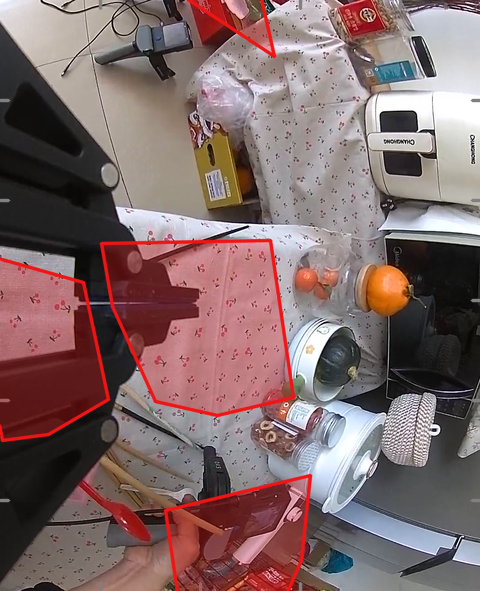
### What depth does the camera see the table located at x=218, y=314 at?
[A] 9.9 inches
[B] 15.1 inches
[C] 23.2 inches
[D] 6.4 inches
[B] 15.1 inches

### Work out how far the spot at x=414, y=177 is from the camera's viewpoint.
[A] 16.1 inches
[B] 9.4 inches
[A] 16.1 inches

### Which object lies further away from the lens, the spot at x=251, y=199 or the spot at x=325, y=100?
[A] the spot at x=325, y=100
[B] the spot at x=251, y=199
[B] the spot at x=251, y=199

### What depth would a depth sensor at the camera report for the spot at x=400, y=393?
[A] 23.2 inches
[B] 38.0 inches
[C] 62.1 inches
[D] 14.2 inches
[A] 23.2 inches

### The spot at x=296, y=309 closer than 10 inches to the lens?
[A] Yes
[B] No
[B] No

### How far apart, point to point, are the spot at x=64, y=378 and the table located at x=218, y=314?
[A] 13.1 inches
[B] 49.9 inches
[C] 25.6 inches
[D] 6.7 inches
[A] 13.1 inches

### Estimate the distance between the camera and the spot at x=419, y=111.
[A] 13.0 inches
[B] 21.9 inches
[A] 13.0 inches

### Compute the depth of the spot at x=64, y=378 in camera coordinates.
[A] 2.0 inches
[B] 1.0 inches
[A] 2.0 inches

